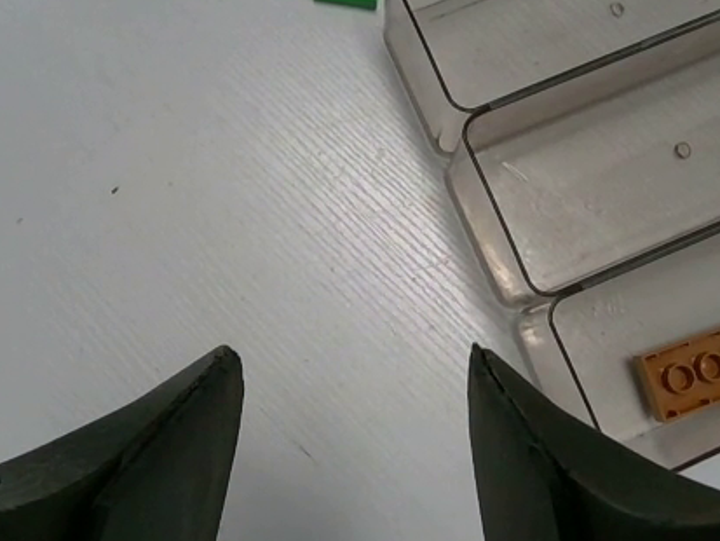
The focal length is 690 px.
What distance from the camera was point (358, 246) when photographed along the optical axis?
0.323m

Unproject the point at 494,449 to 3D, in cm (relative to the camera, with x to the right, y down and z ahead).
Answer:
(2.3, 3.0, 11.5)

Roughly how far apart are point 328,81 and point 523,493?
10.80 inches

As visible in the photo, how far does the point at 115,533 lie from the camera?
79 millimetres

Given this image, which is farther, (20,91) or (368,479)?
(20,91)

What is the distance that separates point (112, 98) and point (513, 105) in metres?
0.191

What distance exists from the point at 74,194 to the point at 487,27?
0.215m

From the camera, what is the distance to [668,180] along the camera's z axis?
0.327 metres

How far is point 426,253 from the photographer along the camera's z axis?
1.060 ft

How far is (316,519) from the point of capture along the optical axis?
1.005 feet

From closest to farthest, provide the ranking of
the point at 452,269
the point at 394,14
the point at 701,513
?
the point at 701,513 → the point at 394,14 → the point at 452,269

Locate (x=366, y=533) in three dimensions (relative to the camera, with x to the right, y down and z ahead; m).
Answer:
(0.003, 0.119, 0.306)

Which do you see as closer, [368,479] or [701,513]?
[701,513]

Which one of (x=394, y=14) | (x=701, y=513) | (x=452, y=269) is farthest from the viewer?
(x=452, y=269)

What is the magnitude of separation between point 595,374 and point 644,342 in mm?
28

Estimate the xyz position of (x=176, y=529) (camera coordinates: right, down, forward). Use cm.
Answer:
(-2.8, 3.9, 10.3)

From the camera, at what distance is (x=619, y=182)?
0.327 meters

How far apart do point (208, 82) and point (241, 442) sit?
171mm

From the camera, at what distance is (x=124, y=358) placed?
0.316 meters

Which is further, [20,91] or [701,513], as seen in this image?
[20,91]

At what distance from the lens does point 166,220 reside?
32.5 centimetres

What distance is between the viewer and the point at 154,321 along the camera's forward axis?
31.8 centimetres

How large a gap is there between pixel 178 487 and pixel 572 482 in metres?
0.059
